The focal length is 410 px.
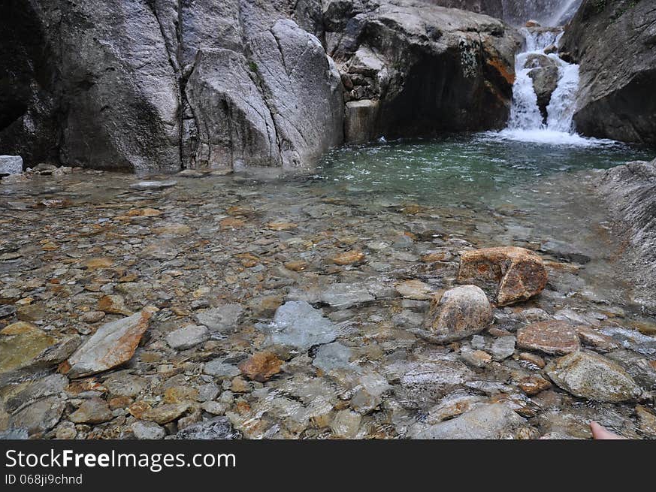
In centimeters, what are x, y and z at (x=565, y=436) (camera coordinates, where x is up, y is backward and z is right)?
(-75, -162, 94)

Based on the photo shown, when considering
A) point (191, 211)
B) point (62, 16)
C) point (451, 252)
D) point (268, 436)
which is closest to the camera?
point (268, 436)

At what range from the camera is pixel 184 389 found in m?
1.90

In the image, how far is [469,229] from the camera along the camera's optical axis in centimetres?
417

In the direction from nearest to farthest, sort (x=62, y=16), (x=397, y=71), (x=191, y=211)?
1. (x=191, y=211)
2. (x=62, y=16)
3. (x=397, y=71)

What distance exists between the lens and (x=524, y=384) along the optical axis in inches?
75.7

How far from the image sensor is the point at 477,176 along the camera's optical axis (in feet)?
22.2

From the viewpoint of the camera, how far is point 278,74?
815cm

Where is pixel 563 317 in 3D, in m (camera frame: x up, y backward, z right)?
(-0.44, -2.51, 1.44)

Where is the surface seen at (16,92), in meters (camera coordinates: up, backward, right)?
(2.50, -6.71, -5.08)

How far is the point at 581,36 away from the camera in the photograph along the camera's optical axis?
1300 cm

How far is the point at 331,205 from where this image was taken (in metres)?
4.98

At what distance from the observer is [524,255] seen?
2884mm

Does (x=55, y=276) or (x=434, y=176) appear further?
(x=434, y=176)

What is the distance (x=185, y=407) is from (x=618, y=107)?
12.6m

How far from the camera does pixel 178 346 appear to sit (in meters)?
2.23

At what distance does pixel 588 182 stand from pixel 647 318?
14.4ft

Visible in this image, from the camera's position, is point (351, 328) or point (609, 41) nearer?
point (351, 328)

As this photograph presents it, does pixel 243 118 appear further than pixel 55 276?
Yes

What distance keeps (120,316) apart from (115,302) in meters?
0.20

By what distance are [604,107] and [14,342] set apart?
12952mm

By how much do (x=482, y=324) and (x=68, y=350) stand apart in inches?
89.3

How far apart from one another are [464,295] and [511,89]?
1296 cm
